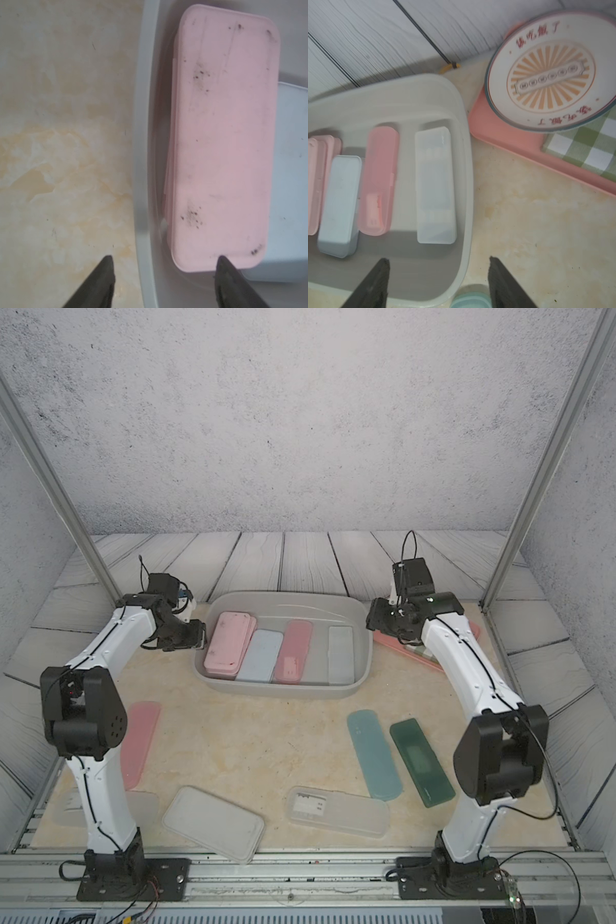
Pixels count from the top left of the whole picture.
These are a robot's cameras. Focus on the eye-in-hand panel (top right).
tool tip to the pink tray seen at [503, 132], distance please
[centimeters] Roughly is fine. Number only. 27
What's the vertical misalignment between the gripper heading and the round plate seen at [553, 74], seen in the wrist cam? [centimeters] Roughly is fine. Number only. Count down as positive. -8
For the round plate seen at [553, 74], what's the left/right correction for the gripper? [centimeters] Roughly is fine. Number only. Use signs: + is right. +19
